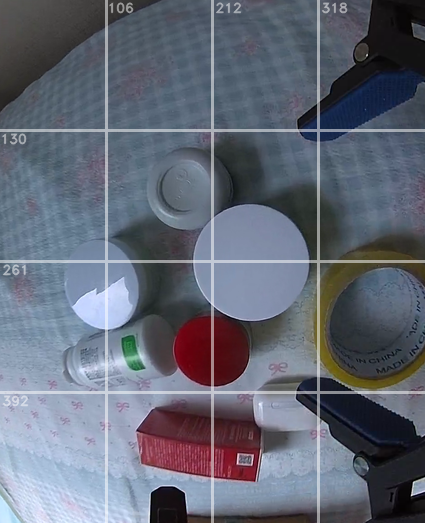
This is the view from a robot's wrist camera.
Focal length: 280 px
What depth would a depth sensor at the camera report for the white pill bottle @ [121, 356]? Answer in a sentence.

Measured from the camera, the white pill bottle @ [121, 356] is 7.3 inches away.

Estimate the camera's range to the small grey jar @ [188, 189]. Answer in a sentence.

The camera is separated from the small grey jar @ [188, 189] by 6.8 inches.

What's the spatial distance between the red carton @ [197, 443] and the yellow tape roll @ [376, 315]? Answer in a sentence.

A straight line from the red carton @ [197, 443] to the yellow tape roll @ [376, 315] would be 6.6 inches long.

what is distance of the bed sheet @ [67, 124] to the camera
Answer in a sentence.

Seen from the camera, the bed sheet @ [67, 124] lies at a depth of 9.4 inches.

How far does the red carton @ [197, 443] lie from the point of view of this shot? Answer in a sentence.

The photo places the red carton @ [197, 443] at a depth of 7.3 inches.

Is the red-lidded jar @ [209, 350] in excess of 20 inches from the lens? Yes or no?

No

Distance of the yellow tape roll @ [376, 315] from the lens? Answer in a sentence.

Looking through the camera, the yellow tape roll @ [376, 315] is about 7.2 inches away.

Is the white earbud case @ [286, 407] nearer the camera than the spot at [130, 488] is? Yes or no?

Yes

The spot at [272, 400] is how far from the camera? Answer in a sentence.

The z-distance from the camera to the spot at [272, 400] is 7.7 inches.

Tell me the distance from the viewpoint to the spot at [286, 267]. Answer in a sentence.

The estimated depth of the spot at [286, 267] from the camera is 6.0 inches.

